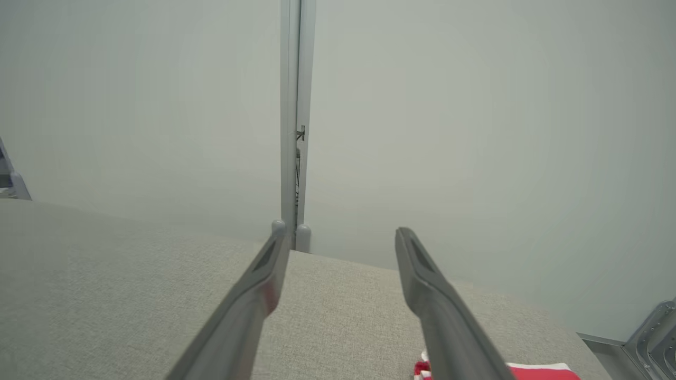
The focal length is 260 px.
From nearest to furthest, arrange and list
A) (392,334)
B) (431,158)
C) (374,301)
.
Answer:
1. (392,334)
2. (374,301)
3. (431,158)

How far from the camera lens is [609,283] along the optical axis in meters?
0.607

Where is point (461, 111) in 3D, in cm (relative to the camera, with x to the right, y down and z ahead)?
(24.7, -20.4, 52.2)

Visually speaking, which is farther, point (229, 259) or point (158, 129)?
point (158, 129)

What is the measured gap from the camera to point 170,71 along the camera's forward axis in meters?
0.591

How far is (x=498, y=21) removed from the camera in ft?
1.473

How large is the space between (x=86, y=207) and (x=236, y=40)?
74.3 cm

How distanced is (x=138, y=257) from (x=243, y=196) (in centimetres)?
38.3

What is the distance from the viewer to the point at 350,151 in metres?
0.601

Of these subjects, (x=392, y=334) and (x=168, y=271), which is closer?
(x=392, y=334)

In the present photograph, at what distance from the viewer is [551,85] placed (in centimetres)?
47.2

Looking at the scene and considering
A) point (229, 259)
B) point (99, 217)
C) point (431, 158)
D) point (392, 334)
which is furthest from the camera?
point (431, 158)

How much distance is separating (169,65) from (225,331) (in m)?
0.732

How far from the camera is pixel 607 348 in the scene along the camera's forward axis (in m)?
0.679

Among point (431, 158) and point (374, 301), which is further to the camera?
point (431, 158)

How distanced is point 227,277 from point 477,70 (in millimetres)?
557

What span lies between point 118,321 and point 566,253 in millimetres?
827

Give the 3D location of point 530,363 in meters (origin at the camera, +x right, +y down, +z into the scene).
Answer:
(0.197, 0.156, 0.261)

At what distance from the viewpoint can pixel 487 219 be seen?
606mm

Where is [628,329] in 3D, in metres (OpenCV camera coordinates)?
(0.765, 0.311, 0.648)

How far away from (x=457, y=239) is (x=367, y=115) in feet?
1.210

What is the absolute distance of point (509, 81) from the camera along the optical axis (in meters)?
0.484

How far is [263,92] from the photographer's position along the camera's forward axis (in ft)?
1.901
